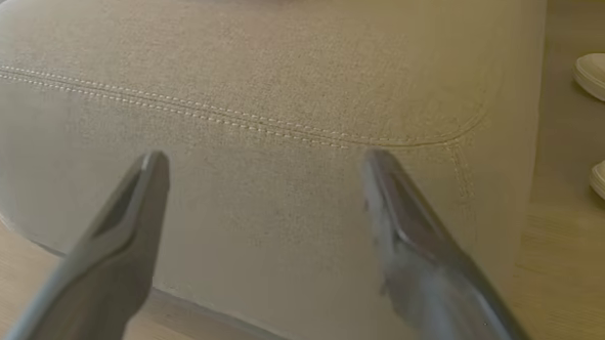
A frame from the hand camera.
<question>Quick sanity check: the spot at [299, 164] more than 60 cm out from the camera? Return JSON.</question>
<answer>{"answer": false}</answer>
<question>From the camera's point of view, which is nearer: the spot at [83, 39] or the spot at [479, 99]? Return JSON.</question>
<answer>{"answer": "spot at [479, 99]"}</answer>
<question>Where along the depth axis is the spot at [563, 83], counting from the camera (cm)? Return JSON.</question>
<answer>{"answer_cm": 92.0}</answer>
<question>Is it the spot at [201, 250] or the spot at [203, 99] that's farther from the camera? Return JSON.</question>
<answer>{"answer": "spot at [201, 250]"}</answer>
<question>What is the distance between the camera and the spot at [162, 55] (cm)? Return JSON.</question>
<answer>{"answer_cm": 38.4}</answer>
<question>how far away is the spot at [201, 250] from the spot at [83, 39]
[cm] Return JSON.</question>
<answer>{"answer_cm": 20.7}</answer>
